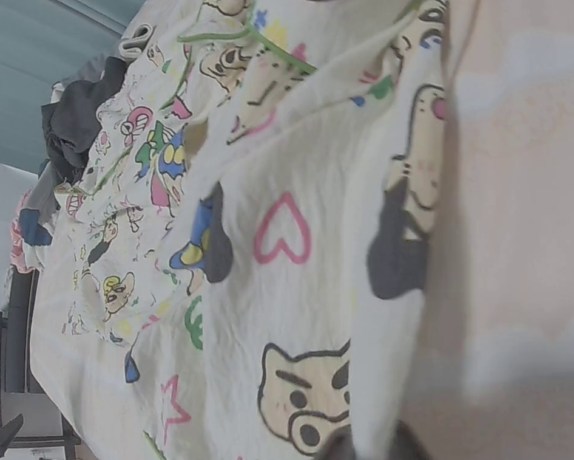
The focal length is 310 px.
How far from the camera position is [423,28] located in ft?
0.28

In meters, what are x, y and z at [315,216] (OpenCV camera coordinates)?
(0.009, -0.004, 0.096)

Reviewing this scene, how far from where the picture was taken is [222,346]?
0.11 m

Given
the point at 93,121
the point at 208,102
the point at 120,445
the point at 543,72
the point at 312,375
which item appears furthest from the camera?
the point at 93,121

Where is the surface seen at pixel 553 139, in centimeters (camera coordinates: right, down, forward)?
(6.1, -2.3, 5.6)

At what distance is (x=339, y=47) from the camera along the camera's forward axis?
0.312 ft

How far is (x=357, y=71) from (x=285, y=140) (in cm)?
3.2

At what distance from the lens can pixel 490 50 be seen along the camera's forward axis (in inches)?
2.87

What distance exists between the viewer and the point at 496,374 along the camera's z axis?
2.63 inches

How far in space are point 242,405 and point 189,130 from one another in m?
0.14

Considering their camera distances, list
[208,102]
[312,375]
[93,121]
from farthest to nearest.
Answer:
1. [93,121]
2. [208,102]
3. [312,375]

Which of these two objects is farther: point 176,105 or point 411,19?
point 176,105

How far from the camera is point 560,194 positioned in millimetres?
53

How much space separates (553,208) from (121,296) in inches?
10.07

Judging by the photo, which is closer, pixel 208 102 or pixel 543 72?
pixel 543 72

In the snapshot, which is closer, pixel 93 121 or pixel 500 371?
pixel 500 371

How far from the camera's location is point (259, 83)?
106 mm

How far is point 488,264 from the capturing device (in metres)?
0.07

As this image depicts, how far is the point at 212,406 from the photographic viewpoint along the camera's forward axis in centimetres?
11.0

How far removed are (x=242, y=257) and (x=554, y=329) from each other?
0.09 m

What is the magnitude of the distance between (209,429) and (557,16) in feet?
0.60

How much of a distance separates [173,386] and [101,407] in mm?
206

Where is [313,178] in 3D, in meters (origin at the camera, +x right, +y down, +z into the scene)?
(0.008, -0.016, 0.096)
